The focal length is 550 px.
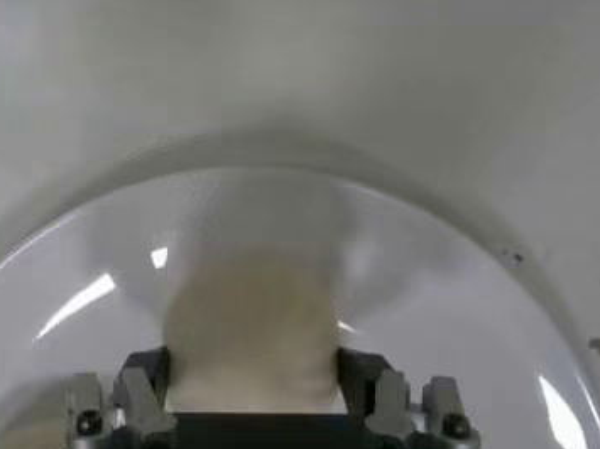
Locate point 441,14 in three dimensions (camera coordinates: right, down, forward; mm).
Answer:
(67, -100, 276)

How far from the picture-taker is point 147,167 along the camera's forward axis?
0.820 ft

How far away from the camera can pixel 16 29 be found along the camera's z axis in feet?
0.800

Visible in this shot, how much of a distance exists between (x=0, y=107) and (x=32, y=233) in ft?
0.200

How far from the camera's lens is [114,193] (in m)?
0.226

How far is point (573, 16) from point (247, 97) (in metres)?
0.164

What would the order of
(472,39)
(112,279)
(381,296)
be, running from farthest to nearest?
(472,39) > (381,296) > (112,279)

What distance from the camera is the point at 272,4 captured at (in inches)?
10.36

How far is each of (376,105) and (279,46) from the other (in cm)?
5.3

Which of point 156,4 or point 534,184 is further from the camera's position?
point 534,184

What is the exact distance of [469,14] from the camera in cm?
27.8

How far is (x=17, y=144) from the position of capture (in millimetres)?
241

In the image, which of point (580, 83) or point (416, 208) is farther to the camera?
point (580, 83)

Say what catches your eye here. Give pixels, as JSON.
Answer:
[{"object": "round cream-white dough bun", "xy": [252, 328]}]

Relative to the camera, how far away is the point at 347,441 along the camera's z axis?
156mm

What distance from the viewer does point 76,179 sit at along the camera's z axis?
244 mm

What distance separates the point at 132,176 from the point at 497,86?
17.9 centimetres

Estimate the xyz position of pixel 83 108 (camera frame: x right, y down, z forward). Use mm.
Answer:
(-101, -54, 247)
